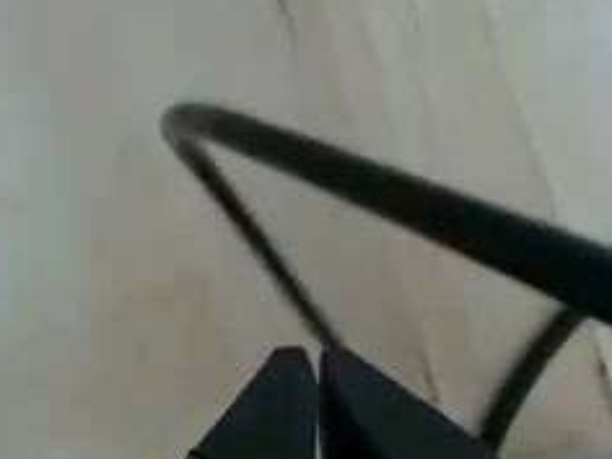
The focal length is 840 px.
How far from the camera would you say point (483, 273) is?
22.1 cm

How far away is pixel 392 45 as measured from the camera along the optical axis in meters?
0.219

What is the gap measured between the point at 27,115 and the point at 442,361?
119 mm

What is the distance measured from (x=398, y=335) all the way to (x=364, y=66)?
0.069 metres

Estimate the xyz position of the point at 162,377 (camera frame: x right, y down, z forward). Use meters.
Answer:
(-0.035, 0.036, 0.201)

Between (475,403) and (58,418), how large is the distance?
4.11 inches

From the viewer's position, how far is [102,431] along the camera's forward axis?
7.76 inches

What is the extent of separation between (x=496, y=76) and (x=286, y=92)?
57mm

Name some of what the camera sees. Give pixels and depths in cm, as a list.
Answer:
- bend [182, 120]: 20.5 cm

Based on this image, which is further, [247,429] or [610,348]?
[610,348]

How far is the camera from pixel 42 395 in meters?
0.195

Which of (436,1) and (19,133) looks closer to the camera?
(19,133)

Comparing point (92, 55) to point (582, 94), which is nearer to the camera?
point (92, 55)

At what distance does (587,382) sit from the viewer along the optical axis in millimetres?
225

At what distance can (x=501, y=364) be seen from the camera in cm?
22.0

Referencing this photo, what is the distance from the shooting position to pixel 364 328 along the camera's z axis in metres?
0.213

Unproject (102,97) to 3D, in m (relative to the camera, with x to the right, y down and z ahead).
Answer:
(-0.049, -0.032, 0.202)

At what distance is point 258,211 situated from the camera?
20.9 centimetres
